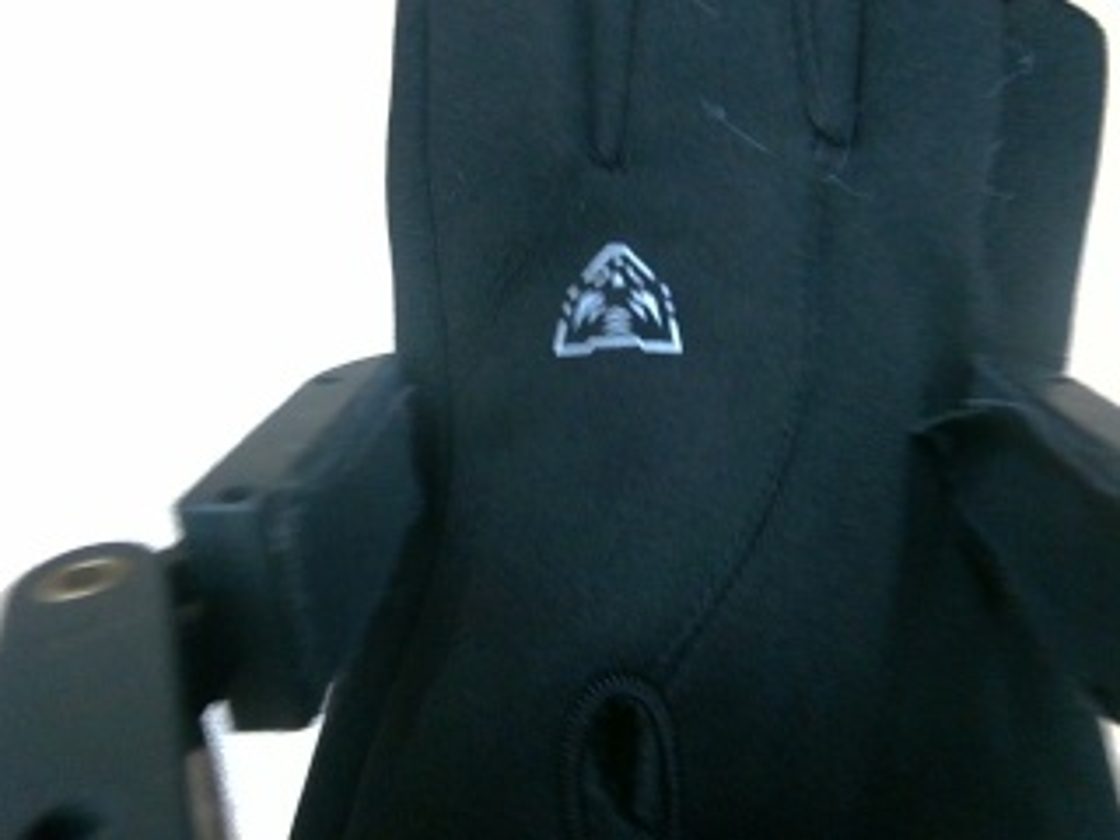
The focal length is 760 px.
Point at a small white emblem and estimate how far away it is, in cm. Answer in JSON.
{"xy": [617, 316], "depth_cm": 10.3}
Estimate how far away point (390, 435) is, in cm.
9.2
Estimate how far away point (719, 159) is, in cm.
10.7
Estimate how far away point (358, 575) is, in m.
0.09
